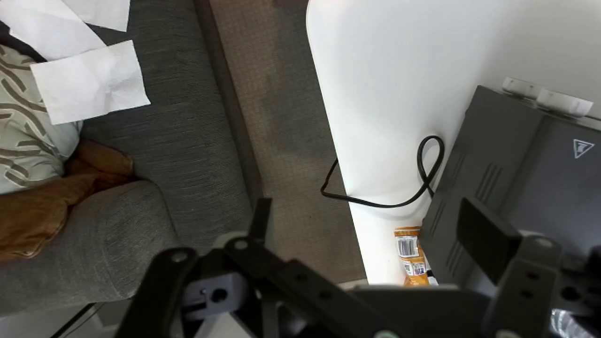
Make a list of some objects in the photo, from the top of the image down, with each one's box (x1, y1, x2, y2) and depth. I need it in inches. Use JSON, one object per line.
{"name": "gray sofa", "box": [0, 0, 262, 316], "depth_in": 34.8}
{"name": "white paper napkin", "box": [0, 0, 106, 61], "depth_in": 32.4}
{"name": "white paper napkin", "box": [31, 40, 150, 124], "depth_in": 33.4}
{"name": "patterned pillow", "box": [0, 46, 82, 194], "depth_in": 31.8}
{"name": "dark gray appliance", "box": [419, 86, 601, 292], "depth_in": 11.4}
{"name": "black power cord", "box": [320, 135, 445, 208], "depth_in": 19.2}
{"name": "brown cushion", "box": [0, 140, 133, 261], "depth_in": 28.9}
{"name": "orange packet", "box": [394, 226, 430, 286], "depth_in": 19.9}

